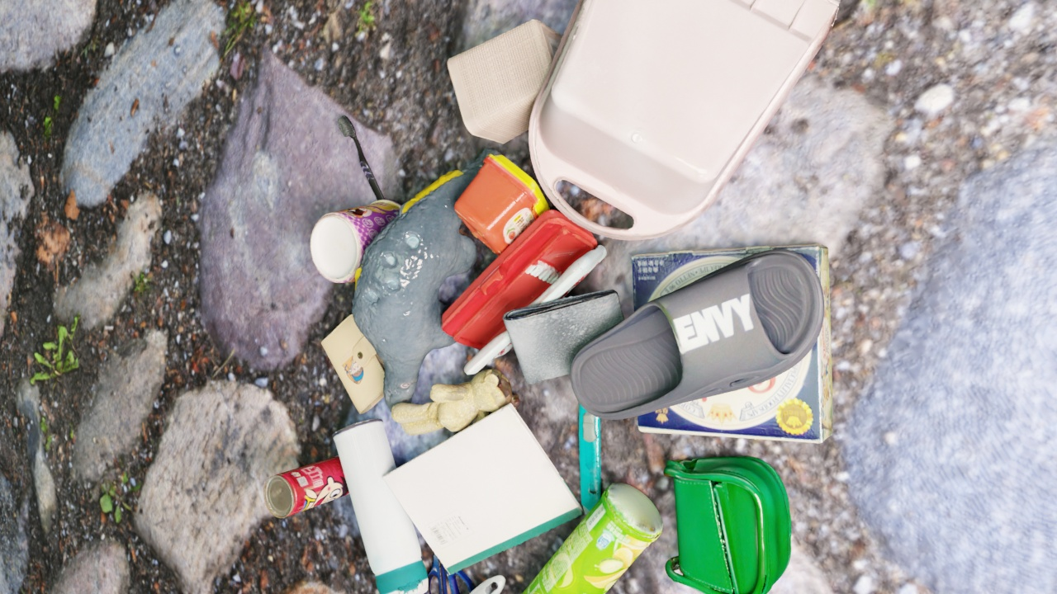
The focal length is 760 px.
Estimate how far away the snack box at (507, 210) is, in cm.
82.3
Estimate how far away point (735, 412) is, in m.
0.71
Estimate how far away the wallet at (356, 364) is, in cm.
100.3
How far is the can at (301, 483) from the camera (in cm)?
97.6
